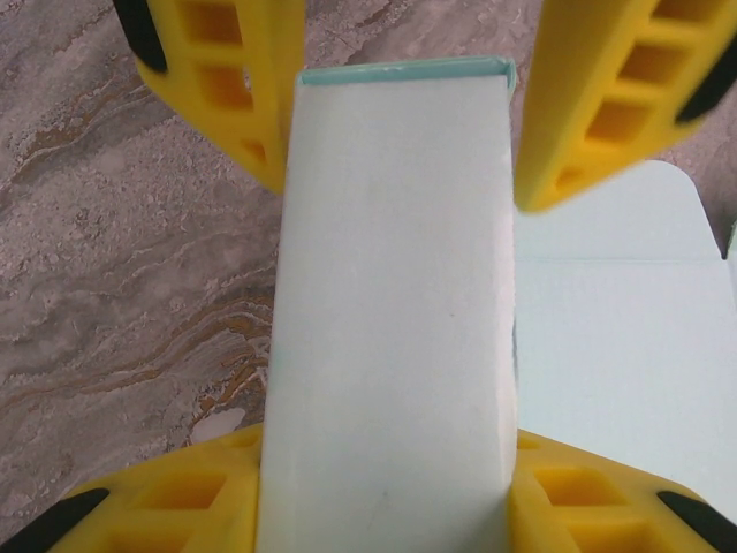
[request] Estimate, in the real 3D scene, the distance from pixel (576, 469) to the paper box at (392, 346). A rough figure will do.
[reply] About 34 millimeters, straight-line.
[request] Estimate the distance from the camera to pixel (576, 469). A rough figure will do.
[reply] Somewhere near 69 millimeters.
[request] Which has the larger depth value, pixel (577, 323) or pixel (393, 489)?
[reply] Pixel (577, 323), I'd say.
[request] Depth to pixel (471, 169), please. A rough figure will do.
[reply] The camera is 75 millimeters from pixel (471, 169).
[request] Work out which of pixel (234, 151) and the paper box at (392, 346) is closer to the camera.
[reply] The nearer one is the paper box at (392, 346).
